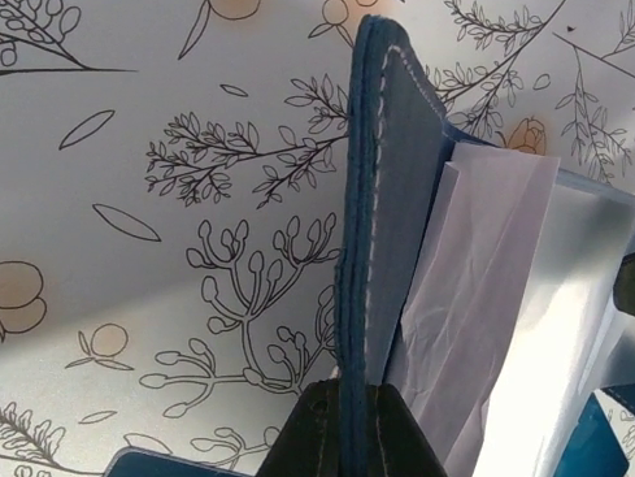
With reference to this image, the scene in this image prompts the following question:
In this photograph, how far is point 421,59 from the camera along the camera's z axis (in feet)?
0.425

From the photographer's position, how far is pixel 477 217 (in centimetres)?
12.5

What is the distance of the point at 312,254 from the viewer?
5.05 inches

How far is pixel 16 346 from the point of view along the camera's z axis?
0.103 m

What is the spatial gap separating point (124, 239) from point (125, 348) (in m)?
0.022

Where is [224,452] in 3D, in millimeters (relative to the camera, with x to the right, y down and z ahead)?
(-21, 48, 131)

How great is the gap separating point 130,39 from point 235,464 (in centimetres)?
9.5

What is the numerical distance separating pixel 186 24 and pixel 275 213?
1.65 inches

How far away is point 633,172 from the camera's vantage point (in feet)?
0.604

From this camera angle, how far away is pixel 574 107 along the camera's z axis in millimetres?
161

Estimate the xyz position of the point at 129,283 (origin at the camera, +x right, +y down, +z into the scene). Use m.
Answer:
(-0.036, 0.009, 0.110)

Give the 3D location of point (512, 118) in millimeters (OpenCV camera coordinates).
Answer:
(53, -33, 150)

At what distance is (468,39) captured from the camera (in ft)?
0.444

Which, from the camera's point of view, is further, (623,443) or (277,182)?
(623,443)

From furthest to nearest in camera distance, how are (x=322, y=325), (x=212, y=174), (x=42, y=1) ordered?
(x=322, y=325), (x=212, y=174), (x=42, y=1)

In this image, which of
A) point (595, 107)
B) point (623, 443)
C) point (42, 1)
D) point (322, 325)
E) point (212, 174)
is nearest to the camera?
point (42, 1)

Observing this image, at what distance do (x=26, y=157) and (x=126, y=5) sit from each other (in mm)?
31

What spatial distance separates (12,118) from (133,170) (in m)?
0.021

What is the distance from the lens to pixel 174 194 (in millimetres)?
109

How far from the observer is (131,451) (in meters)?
0.119

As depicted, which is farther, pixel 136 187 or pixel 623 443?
pixel 623 443

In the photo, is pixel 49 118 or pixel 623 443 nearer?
pixel 49 118

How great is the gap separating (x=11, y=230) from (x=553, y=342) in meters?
0.122
